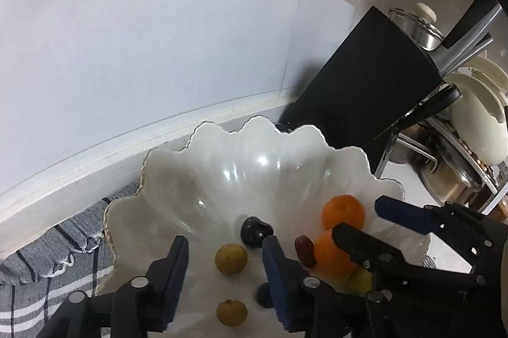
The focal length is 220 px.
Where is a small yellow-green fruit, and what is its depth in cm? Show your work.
Location: (230, 258)
Edges: (231, 243), (231, 275)
Size in the image = 275 − 243 = 32 px
True size ≈ 2.6 cm
Depth = focal length × true size / size in the image = 220 × 2.6 / 32 = 17.9 cm
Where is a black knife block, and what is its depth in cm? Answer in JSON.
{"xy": [363, 85], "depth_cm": 18.8}
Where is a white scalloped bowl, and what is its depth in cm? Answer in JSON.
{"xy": [264, 157], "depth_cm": 23.5}
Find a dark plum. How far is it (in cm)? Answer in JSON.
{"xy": [254, 231], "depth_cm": 18.6}
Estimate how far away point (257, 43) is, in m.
0.228
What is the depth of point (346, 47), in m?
0.182
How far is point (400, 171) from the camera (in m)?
0.323
